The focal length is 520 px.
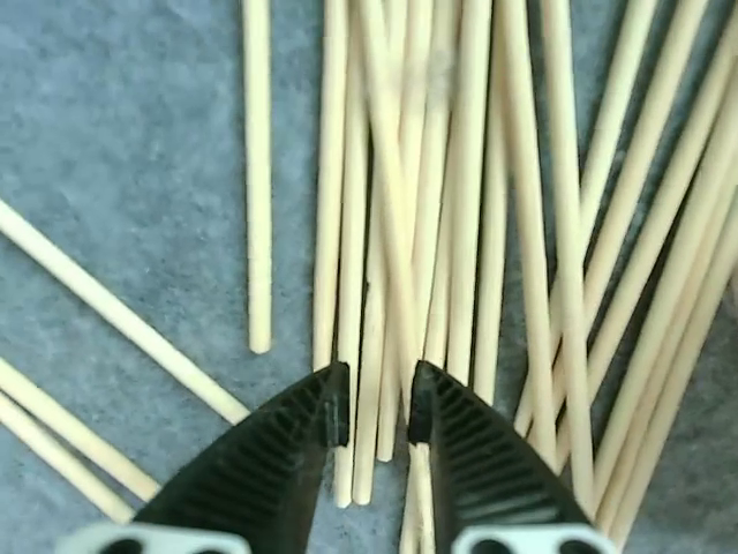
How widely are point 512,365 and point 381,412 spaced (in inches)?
1.55

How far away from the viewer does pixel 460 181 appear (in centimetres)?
12.6

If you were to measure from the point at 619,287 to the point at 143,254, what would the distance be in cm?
12.4

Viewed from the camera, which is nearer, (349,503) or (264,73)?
(264,73)

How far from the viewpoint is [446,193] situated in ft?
0.422

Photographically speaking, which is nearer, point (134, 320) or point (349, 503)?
point (134, 320)

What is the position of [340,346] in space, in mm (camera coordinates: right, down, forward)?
(-11, 19, 140)

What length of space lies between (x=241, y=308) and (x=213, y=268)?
0.042 feet

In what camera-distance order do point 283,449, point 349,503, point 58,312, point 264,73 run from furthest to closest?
point 349,503 → point 58,312 → point 264,73 → point 283,449

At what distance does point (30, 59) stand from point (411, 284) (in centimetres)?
10.3

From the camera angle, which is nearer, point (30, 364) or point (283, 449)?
point (283, 449)

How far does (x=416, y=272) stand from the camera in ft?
0.441

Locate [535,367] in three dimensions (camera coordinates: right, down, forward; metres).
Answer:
(0.042, 0.024, 0.142)

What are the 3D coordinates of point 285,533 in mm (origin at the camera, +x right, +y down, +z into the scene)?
(-15, 39, 80)

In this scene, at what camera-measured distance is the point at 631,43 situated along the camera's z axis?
0.116 meters

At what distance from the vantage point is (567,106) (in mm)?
117

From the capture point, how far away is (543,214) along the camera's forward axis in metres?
0.132

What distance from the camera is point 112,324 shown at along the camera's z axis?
13.9 cm

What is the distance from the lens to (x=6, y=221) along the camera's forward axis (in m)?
0.125

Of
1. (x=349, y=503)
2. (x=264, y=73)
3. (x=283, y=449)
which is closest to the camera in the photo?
(x=283, y=449)

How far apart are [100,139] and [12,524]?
0.124 metres

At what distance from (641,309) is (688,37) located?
0.067 meters

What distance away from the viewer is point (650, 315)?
5.42 inches
